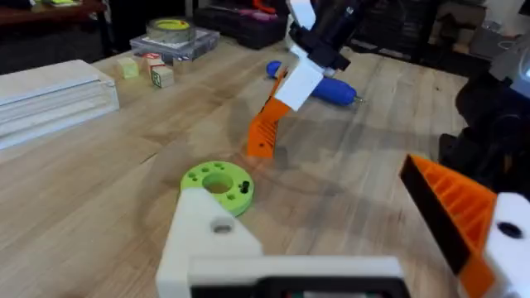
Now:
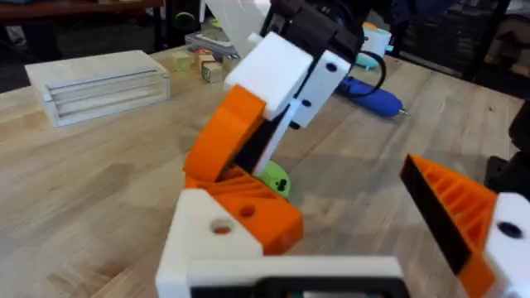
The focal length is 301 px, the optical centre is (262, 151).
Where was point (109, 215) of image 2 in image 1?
[60, 243]
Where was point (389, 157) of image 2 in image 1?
[349, 146]
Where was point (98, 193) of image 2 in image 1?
[45, 220]
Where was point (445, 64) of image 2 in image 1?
[394, 48]
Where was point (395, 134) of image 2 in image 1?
[352, 121]
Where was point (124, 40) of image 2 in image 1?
[69, 48]
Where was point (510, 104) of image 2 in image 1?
[455, 83]
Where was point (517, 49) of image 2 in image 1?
[456, 29]
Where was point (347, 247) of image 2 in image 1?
[315, 241]
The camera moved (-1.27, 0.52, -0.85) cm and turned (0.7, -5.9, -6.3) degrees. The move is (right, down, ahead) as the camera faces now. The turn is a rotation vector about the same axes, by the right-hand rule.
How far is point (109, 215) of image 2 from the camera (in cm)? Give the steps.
In image 1: (60, 243)
Lens distortion: small
Corrected for the turn = (60, 243) rotated by (-0.7, 5.9, 6.3) degrees = (93, 221)
Shift in x = 93 - 109 = -16 px
Pixels from centre = 93 - 262 = -169 px
Depth = (focal length * move right - pixels from centre * move ahead) / shift = (301 * (-1.27) - (-169) * (-0.85)) / (-16) = (-382.27 - 143.65) / (-16) = -525.92 / (-16) = 32.9 cm
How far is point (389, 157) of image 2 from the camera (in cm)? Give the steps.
In image 1: (349, 146)
Lens distortion: small
Corrected for the turn = (349, 146) rotated by (-0.7, 5.9, 6.3) degrees = (384, 161)
Shift in x = 384 - 389 = -5 px, too small to triangulate
Estimated depth: about 49.2 cm
